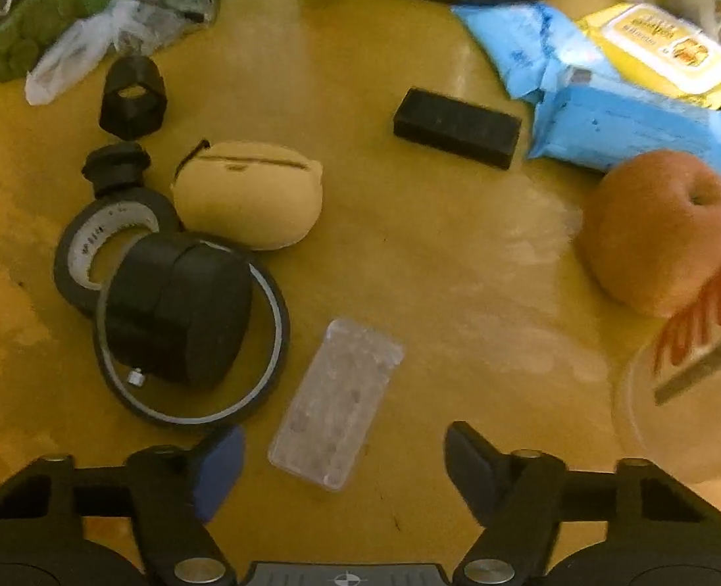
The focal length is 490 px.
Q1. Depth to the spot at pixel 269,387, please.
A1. About 0.197 m.

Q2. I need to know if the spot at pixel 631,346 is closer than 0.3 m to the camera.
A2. Yes.

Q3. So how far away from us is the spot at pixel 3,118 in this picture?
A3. About 0.314 m.

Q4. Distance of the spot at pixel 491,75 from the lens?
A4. About 0.300 m.

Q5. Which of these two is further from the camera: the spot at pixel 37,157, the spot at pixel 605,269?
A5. The spot at pixel 37,157.

